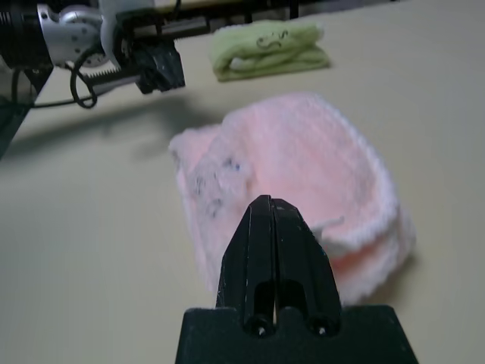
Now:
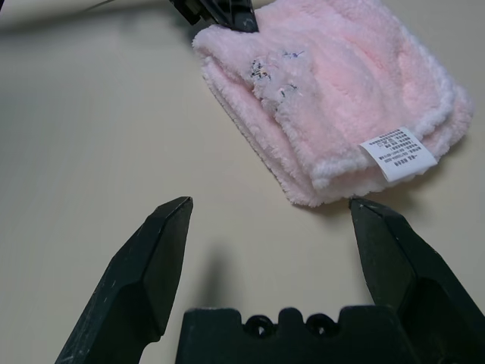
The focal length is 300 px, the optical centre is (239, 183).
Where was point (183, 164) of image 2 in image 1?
out of view
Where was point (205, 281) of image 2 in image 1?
out of view
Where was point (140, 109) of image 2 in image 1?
[108, 284]
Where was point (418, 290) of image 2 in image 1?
on the gripper
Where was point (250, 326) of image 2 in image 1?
on the gripper
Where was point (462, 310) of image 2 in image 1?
on the gripper
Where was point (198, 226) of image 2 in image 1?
out of view
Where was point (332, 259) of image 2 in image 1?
out of view
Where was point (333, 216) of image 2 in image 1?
out of view
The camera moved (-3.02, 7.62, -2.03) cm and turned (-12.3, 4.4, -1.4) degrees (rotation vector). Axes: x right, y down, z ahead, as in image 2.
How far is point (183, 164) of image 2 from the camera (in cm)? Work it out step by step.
Match in image 1: out of view, so can't triangulate
Estimated depth ~ 18.8 cm
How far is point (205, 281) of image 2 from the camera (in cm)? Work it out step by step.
Match in image 1: out of view, so can't triangulate
Estimated depth ~ 14.4 cm
